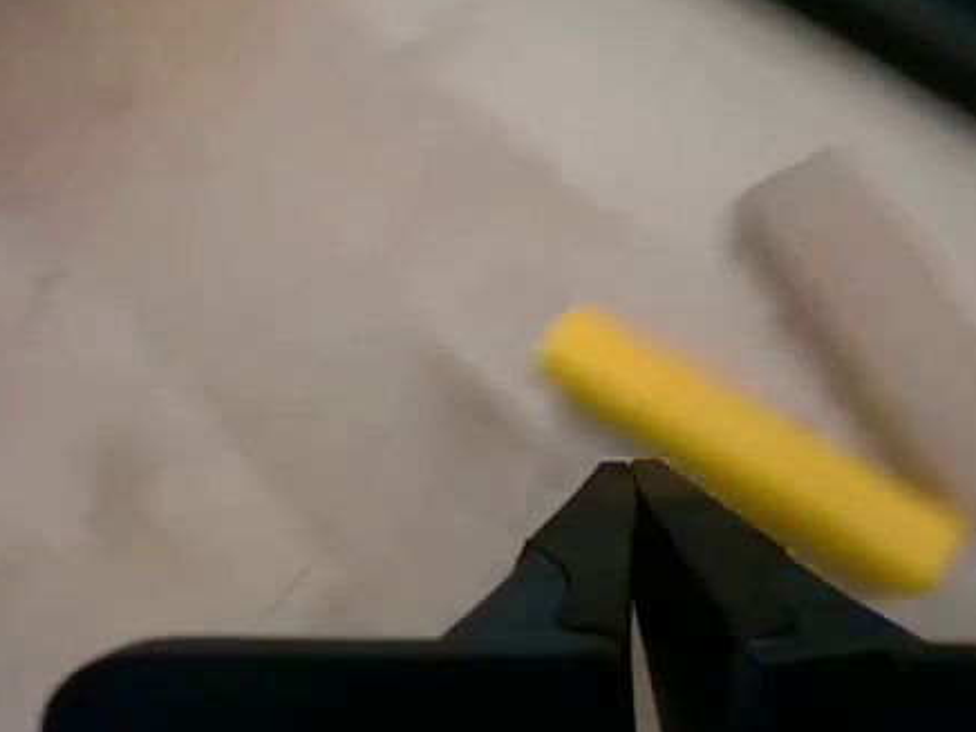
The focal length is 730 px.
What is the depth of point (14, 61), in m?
0.21
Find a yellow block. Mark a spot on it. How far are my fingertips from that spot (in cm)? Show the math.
Where the fingertips would meet: pixel (636, 485), depth ≈ 10.9 cm
Yellow block: pixel (813, 495), depth ≈ 12.6 cm
Ahead = object depth - fingertip depth = 12.6 - 10.9 = 1.7 cm
Right of the fingertips ≈ 3.3 cm
Down from the fingertips ≈ 0.5 cm
Distance = sqrt(ahead^2 + right^2 + down^2) = sqrt(1.7^2 + 3.3^2 + 0.5^2) = 3.7 cm
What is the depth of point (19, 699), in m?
0.15
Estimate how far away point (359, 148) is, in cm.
18.0
